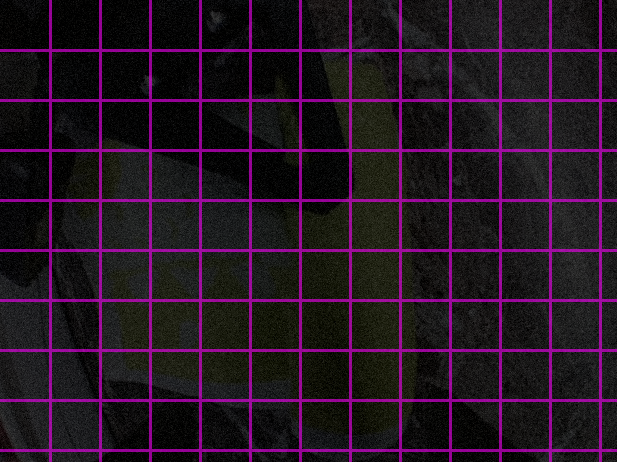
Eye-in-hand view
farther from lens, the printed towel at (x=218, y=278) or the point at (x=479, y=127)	the printed towel at (x=218, y=278)
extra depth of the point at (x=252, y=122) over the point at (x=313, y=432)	2.5 cm
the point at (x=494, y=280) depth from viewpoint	11.2 cm
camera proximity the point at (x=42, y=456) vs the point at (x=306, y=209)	the point at (x=306, y=209)
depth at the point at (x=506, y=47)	10.3 cm
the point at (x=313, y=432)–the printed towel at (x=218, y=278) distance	7.0 cm
